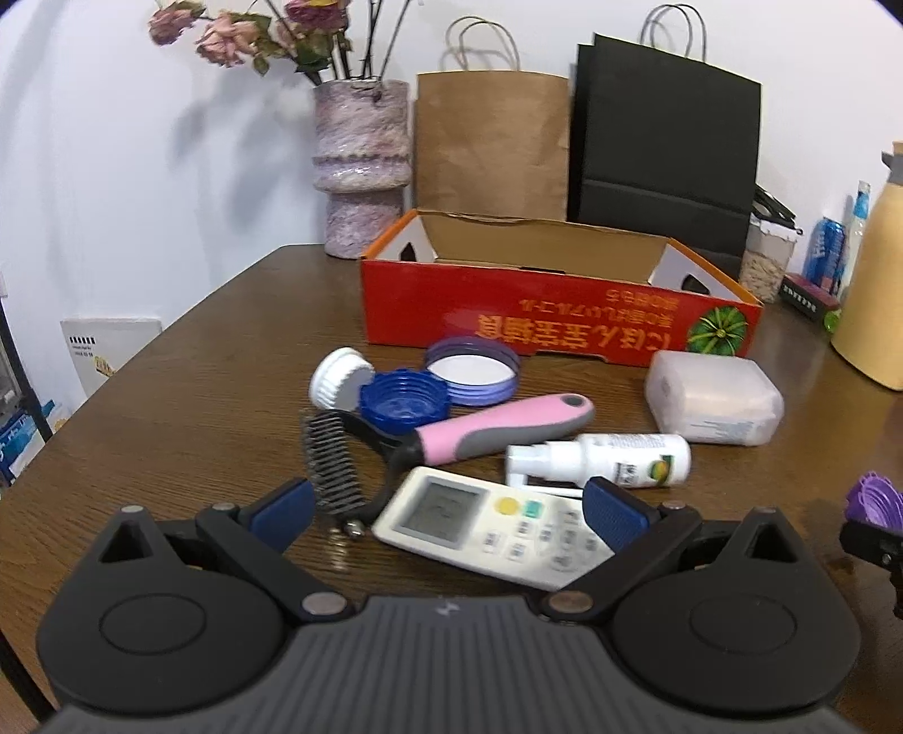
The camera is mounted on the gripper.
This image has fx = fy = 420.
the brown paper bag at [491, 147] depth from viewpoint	49 centimeters
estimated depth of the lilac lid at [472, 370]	29 centimeters
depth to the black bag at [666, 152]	43 centimeters
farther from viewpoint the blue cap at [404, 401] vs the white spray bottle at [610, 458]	The blue cap
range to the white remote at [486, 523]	17 centimeters
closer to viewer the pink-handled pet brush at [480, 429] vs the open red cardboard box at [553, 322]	The pink-handled pet brush
